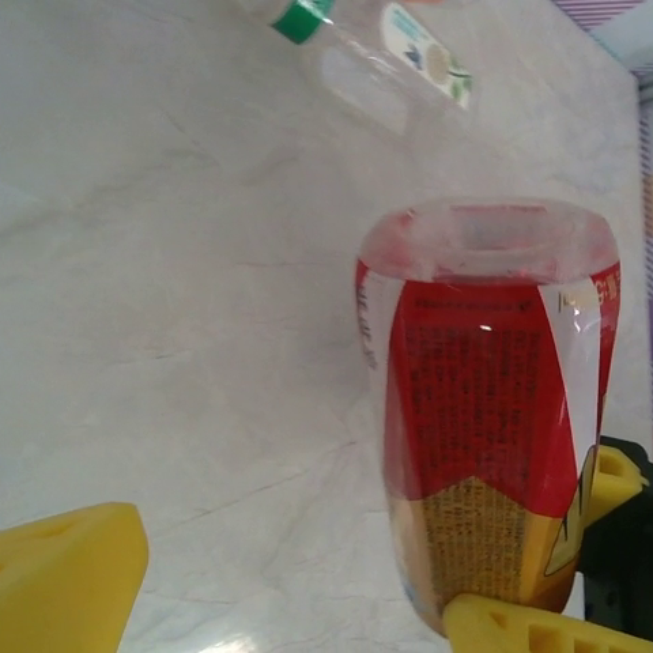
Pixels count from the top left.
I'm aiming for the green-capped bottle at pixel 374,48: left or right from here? left
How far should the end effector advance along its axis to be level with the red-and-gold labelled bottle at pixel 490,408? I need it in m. 0.039
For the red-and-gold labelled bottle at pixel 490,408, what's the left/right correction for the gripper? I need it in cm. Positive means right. +1.9
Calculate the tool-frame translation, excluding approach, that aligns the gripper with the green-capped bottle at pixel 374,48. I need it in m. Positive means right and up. [-0.018, +0.083]
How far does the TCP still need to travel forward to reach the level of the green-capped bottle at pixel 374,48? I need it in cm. 26.0
